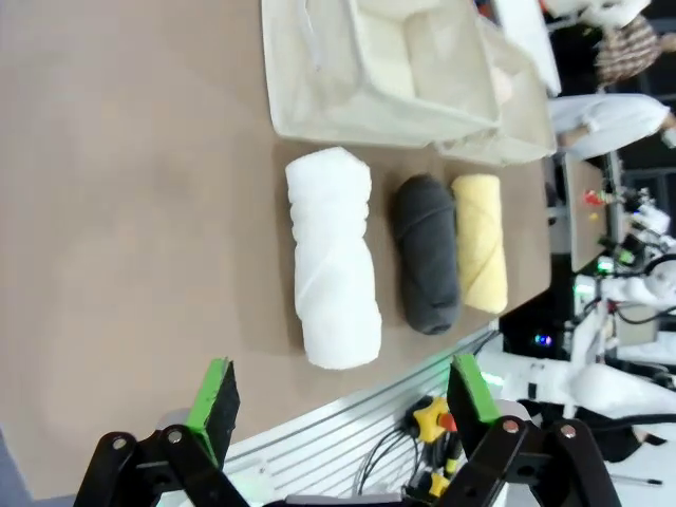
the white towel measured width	7.6 cm.
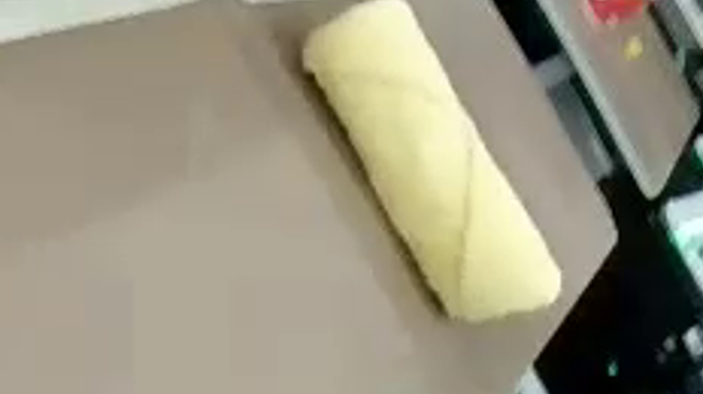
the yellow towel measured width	7.6 cm.
